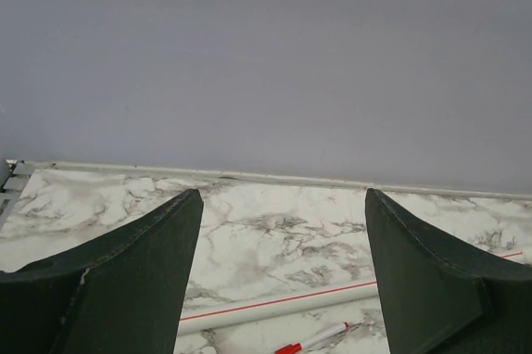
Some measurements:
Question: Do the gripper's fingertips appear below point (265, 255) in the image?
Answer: no

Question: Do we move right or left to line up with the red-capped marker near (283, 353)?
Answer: left

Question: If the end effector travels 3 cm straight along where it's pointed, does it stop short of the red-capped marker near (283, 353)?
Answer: no

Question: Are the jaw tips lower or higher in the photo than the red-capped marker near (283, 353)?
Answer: higher

